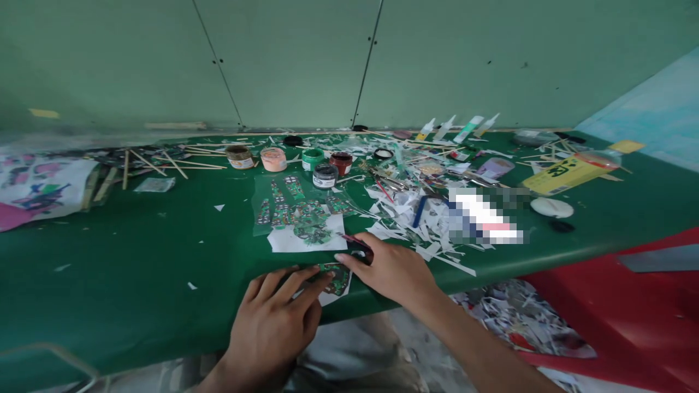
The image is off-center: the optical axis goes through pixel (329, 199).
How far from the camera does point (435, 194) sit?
1.325 ft

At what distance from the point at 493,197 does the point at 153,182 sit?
76.1 centimetres

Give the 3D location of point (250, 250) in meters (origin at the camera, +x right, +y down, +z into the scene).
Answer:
(-0.123, 0.105, 0.276)

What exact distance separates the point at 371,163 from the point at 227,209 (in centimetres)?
37.5

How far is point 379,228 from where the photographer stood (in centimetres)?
32.4

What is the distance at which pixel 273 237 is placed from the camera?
0.293 m

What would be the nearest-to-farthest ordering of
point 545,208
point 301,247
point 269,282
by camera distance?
point 269,282
point 301,247
point 545,208

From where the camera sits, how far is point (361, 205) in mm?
363

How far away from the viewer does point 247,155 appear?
401 mm

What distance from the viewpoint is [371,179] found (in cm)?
43.0

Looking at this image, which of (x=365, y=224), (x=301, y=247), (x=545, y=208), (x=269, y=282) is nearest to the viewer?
(x=269, y=282)

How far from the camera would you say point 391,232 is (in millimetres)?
318

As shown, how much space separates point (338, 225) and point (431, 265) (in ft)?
0.560

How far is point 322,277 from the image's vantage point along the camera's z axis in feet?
0.797

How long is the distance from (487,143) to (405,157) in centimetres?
38.9

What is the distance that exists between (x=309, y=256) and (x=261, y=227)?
0.340ft

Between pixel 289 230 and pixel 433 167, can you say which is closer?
pixel 289 230

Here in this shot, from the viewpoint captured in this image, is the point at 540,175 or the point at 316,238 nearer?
the point at 316,238

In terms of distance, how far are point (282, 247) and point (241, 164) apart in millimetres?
273

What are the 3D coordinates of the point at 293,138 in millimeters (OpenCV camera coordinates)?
(-108, -248, 542)

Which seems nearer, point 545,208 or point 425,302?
point 425,302

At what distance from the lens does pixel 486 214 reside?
1.411 ft

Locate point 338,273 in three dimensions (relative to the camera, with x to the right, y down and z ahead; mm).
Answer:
(14, 144, 261)
